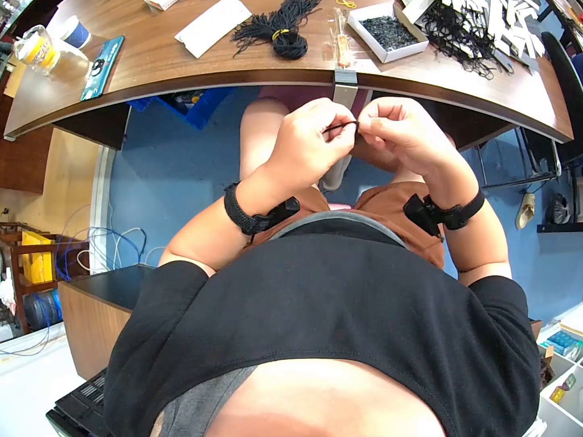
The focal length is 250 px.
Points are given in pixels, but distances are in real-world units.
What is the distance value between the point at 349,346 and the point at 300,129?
195 mm

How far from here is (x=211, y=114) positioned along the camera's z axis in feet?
3.182

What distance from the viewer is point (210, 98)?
0.940 m

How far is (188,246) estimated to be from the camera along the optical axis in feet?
1.025

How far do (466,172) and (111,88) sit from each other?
60.6 centimetres

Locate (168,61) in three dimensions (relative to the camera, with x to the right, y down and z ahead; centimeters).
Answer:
(-21.5, -27.2, 33.3)

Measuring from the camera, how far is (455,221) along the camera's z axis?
0.880 feet

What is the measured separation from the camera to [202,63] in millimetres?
331

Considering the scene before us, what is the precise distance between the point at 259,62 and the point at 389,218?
0.376 meters

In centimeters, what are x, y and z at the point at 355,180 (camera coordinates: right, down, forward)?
(27.6, -16.1, 104.8)

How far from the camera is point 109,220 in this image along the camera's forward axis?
3.666 ft

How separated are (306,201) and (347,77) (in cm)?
27.1

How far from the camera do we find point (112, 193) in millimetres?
1116

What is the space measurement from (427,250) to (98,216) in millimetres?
1496

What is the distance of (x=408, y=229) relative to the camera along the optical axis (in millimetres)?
462

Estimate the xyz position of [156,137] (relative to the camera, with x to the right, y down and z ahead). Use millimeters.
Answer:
(-655, -389, 1036)

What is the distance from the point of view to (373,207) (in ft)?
1.737

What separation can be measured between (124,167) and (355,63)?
1.283m
